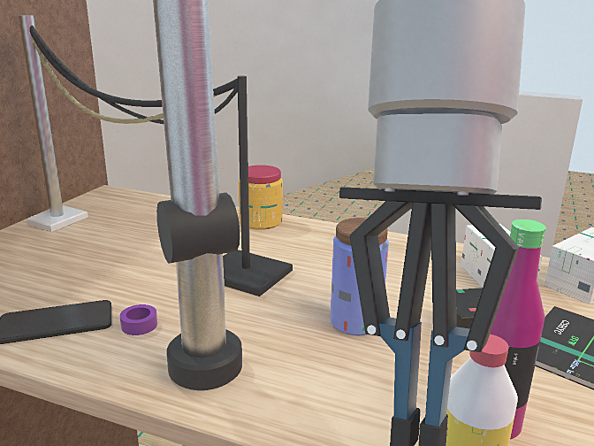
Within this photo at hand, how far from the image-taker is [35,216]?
3.634ft

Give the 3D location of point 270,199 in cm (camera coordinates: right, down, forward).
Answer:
(-5.1, -4.4, 107.5)

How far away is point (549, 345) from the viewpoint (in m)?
0.735

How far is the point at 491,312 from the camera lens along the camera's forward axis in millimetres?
259

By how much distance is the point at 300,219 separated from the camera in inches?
45.27

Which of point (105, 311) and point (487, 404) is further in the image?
point (105, 311)

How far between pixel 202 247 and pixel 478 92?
1.338 ft

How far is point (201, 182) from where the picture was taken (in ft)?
1.923

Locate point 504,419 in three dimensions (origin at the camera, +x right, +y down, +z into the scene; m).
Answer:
(0.173, 0.164, 0.471)

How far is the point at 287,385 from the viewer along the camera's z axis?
2.199 ft

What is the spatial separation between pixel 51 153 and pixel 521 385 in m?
0.891

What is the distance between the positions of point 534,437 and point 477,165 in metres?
0.460

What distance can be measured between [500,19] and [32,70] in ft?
3.123

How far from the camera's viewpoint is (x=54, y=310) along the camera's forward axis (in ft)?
2.638

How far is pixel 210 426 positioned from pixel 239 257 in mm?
377

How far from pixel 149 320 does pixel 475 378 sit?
453 millimetres

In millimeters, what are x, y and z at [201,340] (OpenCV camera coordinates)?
(-109, 134, 651)

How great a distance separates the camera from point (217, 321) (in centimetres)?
65.3

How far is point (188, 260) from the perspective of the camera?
61.4 centimetres
